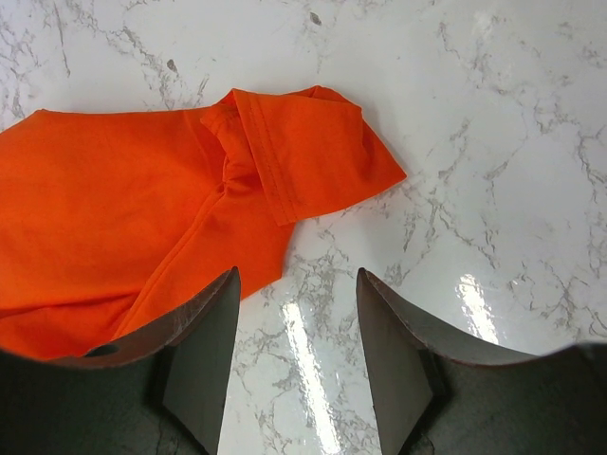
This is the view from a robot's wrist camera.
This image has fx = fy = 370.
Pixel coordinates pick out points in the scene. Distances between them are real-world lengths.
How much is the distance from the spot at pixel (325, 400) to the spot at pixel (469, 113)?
about 20.9 centimetres
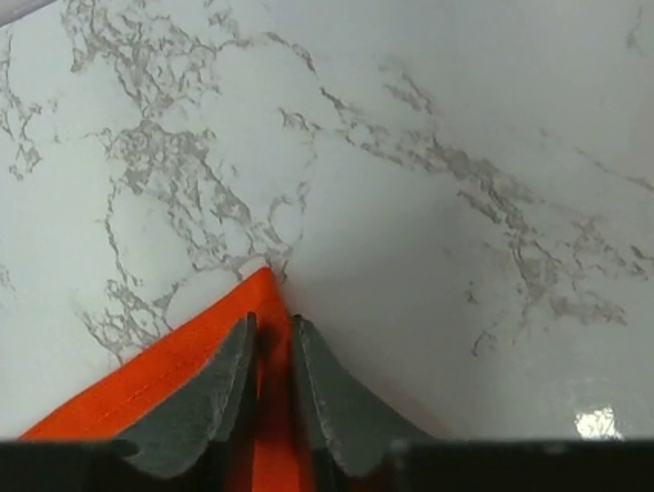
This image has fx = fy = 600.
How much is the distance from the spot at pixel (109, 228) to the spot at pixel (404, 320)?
about 8.8 centimetres
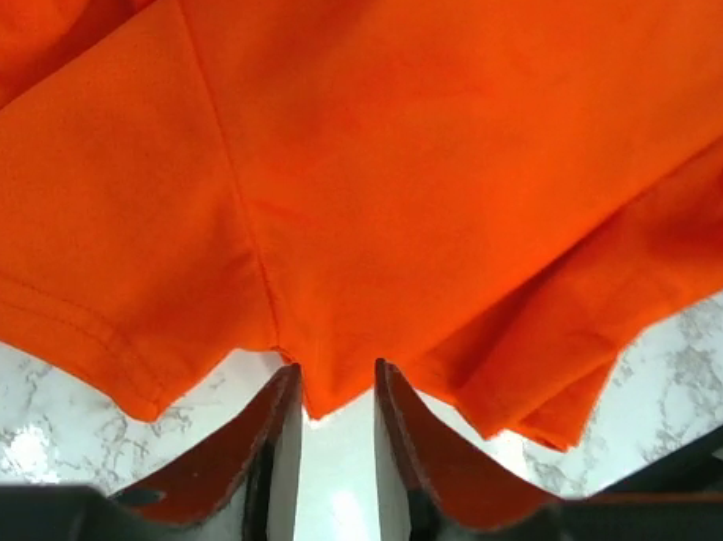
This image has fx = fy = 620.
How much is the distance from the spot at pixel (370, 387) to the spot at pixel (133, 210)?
about 10.2 centimetres
